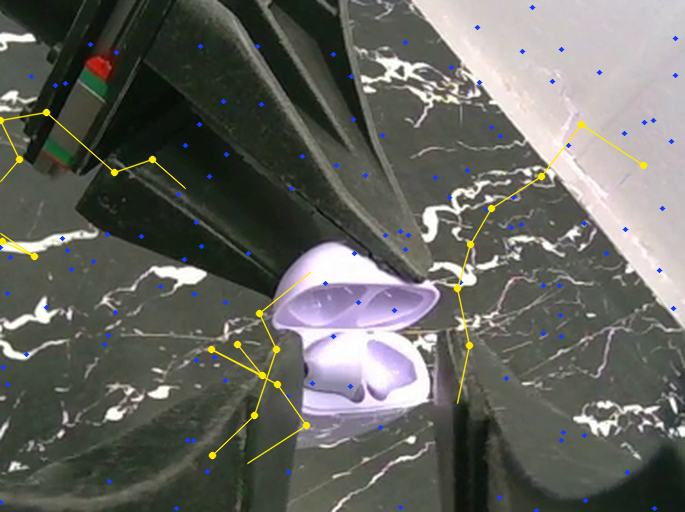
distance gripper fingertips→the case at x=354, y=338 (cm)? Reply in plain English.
About 1.5 cm from the case at x=354, y=338.

